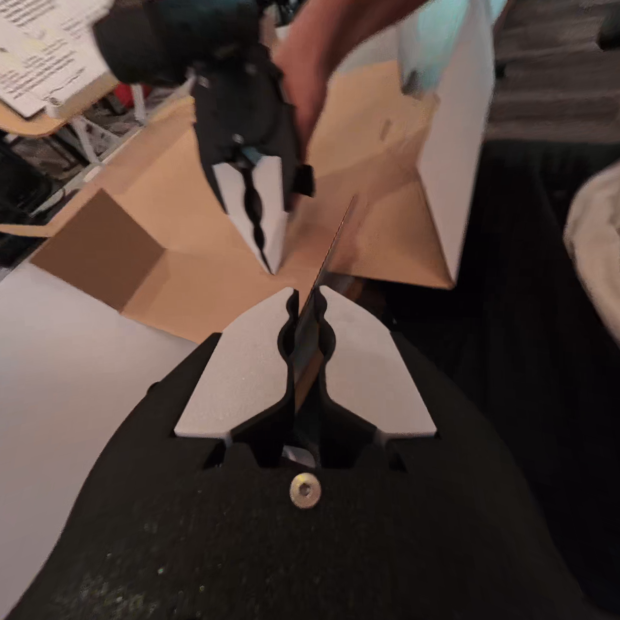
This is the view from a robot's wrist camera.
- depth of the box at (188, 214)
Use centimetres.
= 36.8
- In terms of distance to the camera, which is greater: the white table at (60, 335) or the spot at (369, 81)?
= spot at (369, 81)
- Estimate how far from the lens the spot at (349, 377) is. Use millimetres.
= 77
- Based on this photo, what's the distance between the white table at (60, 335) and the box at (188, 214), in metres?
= 0.219
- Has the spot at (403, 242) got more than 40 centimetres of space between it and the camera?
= nope
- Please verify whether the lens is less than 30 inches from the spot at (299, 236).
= yep
